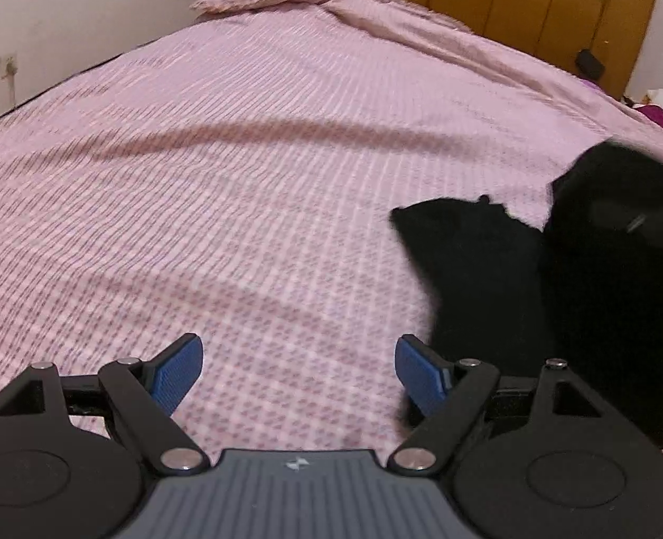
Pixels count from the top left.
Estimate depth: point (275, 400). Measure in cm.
20.3 cm

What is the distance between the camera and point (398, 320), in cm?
26.1 cm

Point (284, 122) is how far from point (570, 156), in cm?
49.1 cm

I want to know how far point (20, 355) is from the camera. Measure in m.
0.174 m

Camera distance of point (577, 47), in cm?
223.7 cm

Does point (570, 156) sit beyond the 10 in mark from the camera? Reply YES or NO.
YES

